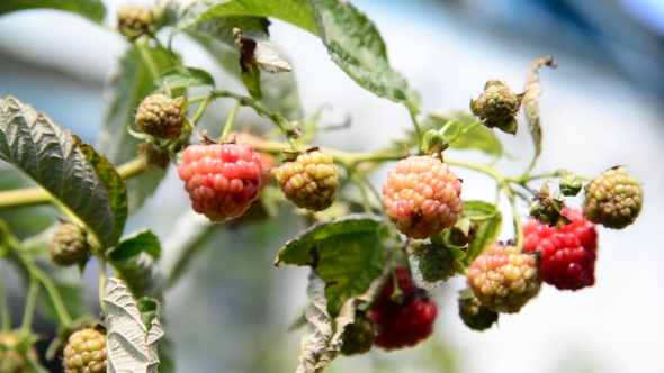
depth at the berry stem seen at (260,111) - 27 cm
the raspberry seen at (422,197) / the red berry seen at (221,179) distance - 4 cm
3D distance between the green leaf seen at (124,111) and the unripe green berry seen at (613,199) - 15 cm
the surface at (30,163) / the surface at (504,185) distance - 11 cm
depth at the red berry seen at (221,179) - 25 cm
